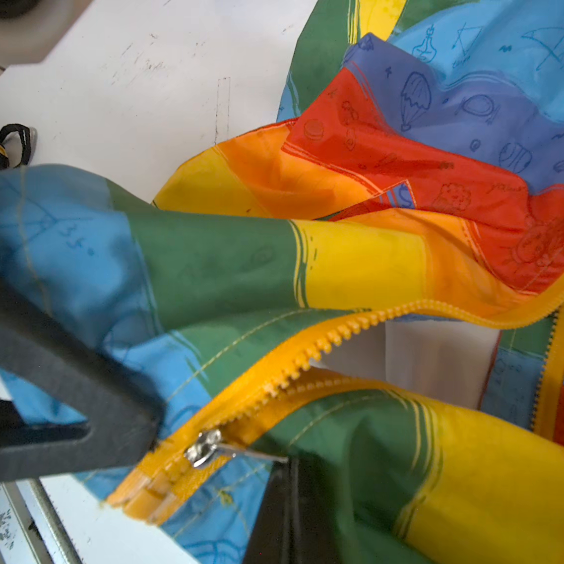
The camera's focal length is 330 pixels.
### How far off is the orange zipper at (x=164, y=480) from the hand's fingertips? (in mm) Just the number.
33

